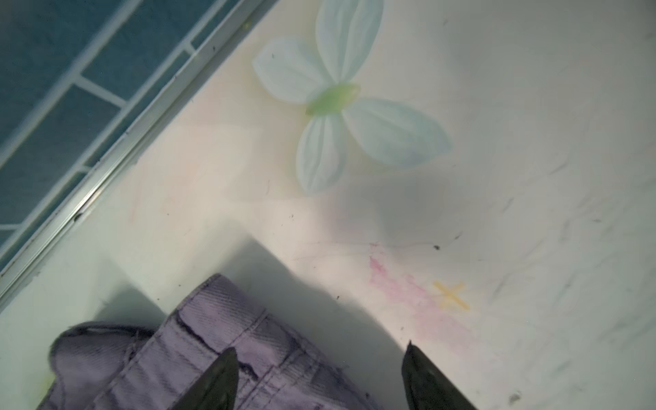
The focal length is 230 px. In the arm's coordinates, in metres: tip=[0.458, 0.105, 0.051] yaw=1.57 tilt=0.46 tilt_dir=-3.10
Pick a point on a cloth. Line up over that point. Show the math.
Cloth: at (119, 368)
Going straight down, the gripper lands at: (323, 307)
Gap right in the picture ~ -0.110 m
Gap up in the picture ~ -0.025 m
Picture right, in the arm's axes = (cos(yaw), sin(yaw)) = (cos(1.57), sin(1.57)) = (0.001, 1.000)
Picture up, in the arm's axes = (-sin(yaw), cos(yaw)) = (-1.000, 0.001)
Move = gap right * picture right + gap up * picture up = -0.110 * (0.001, 1.000) + (-0.025) * (-1.000, 0.001) = (0.025, -0.110) m
Target = tip + move = (0.458, 0.105) + (0.025, -0.110) = (0.483, -0.005) m
Length of the move = sqrt(0.025**2 + (-0.110)**2) = 0.113 m
Lined up before moving (within 0.02 m)? 0.113 >= 0.02, so no
